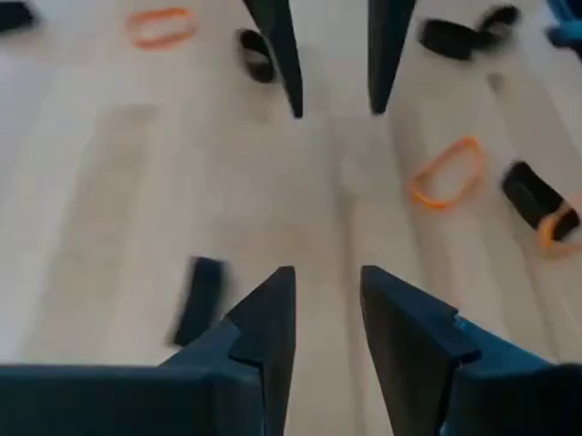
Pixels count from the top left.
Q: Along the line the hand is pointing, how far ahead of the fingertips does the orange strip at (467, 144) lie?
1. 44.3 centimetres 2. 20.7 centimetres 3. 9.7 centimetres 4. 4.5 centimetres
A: 2. 20.7 centimetres
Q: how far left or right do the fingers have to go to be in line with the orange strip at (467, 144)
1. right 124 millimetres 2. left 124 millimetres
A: 1. right 124 millimetres
